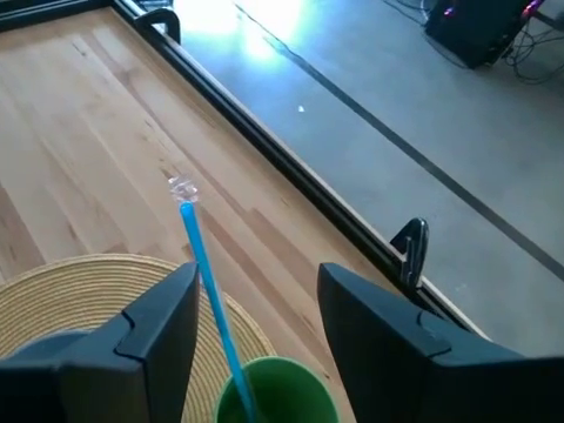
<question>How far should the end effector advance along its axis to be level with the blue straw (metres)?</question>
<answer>0.101</answer>
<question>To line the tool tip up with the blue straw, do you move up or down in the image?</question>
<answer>down</answer>
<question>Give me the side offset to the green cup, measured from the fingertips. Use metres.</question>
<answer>right by 0.040</answer>
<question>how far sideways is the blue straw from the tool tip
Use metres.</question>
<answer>left by 0.008</answer>
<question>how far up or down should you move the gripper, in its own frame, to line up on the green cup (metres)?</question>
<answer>down by 0.182</answer>
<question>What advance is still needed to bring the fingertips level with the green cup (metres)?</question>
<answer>0.129</answer>
